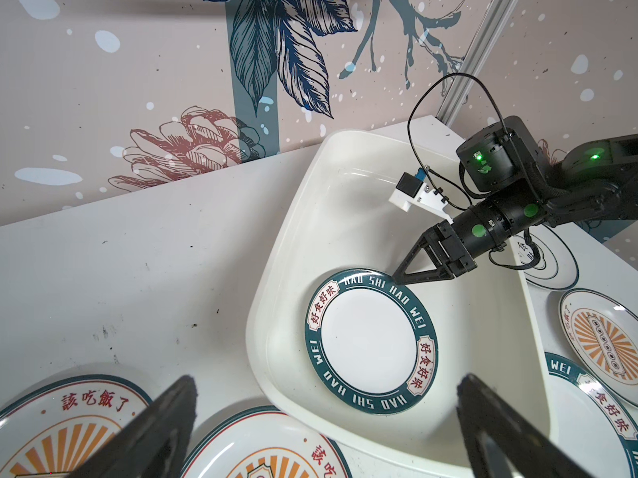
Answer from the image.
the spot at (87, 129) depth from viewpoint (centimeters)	38.0
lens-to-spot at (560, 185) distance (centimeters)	28.1
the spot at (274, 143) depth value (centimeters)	56.9
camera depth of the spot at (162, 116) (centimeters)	42.3
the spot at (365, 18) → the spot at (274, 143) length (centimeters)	28.0
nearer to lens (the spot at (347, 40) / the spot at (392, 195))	spot at (392, 195)
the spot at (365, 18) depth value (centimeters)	49.6
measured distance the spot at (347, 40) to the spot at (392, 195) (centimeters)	32.8
